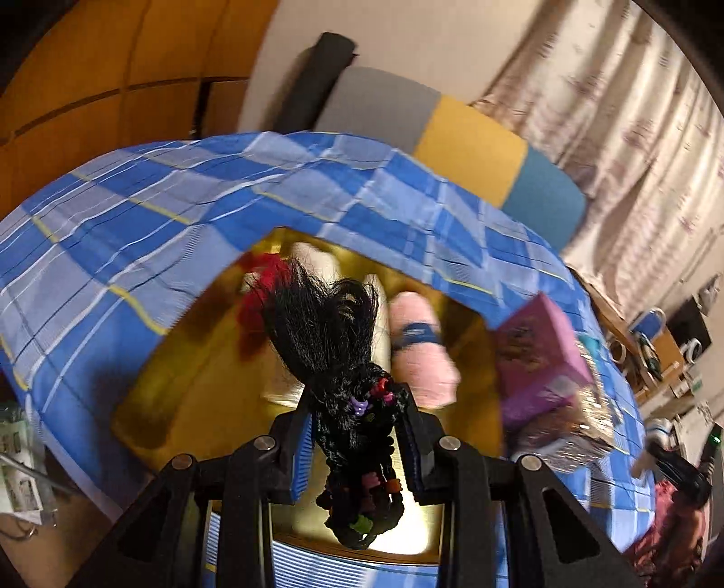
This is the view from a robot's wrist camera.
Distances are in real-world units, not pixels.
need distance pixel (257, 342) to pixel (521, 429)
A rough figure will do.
~30 cm
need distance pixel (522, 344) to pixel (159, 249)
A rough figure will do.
~43 cm
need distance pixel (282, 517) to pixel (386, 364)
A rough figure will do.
~16 cm
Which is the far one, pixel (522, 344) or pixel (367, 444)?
pixel (522, 344)
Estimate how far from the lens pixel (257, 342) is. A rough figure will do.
~25 cm
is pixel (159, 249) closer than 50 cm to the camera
yes
